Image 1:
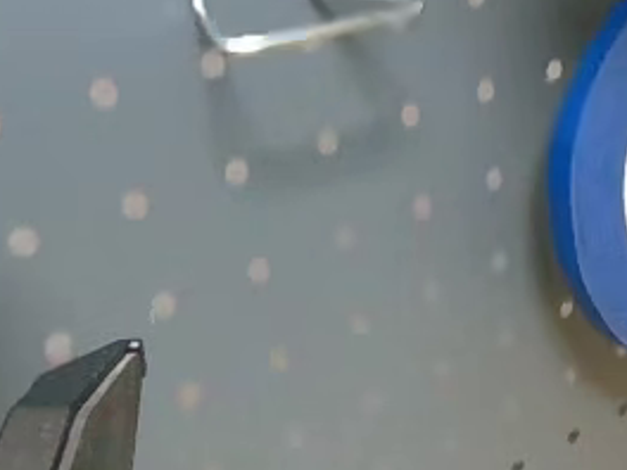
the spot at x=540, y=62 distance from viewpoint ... 26.9 cm
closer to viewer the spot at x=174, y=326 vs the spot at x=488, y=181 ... the spot at x=174, y=326
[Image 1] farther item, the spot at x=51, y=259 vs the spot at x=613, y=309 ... the spot at x=613, y=309
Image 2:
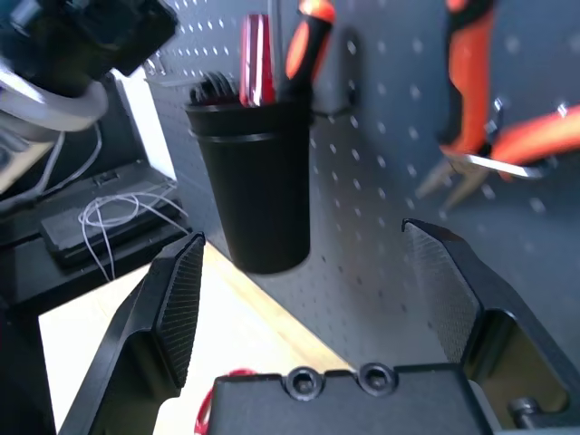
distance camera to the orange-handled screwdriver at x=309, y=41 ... 20.5 cm
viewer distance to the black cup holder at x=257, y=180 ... 23.3 cm
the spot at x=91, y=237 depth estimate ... 83.1 cm
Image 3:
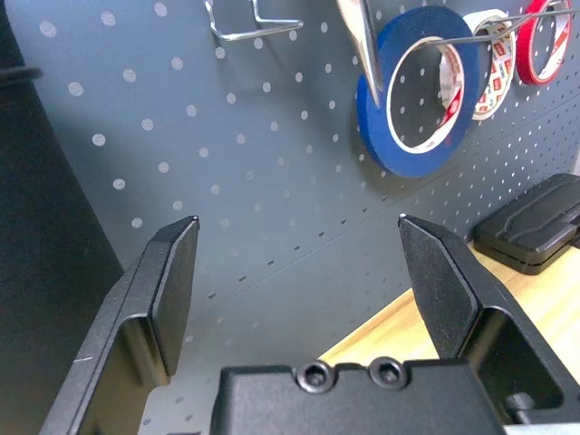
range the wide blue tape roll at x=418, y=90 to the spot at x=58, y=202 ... 28.9 cm
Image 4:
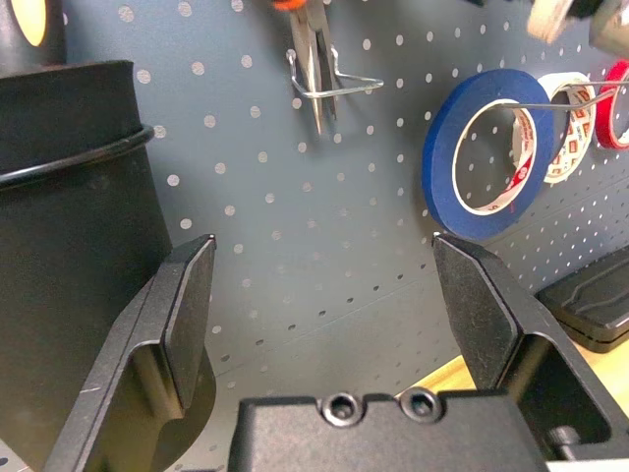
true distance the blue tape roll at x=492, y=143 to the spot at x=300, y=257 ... 18.8 cm
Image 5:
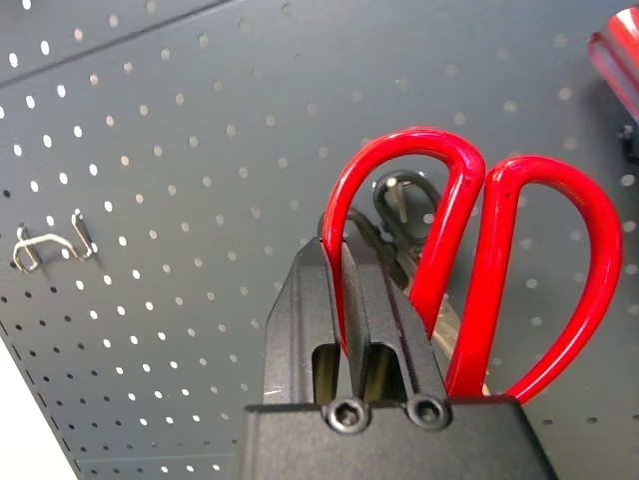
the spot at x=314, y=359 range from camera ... 7.9 cm
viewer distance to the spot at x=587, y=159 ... 17.8 cm
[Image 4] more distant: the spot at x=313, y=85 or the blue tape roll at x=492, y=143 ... the blue tape roll at x=492, y=143
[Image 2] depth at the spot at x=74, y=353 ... 48.2 cm
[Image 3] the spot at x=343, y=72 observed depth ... 25.5 cm
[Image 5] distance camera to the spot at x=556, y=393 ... 22.0 cm
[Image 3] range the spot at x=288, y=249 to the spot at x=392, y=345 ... 16.7 cm
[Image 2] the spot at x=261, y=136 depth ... 21.7 cm
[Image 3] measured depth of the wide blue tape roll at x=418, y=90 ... 30.5 cm
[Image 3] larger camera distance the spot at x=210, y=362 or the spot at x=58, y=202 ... the spot at x=210, y=362
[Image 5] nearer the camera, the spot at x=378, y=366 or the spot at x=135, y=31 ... the spot at x=378, y=366
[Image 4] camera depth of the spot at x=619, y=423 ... 6.6 cm
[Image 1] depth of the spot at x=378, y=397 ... 26.3 cm
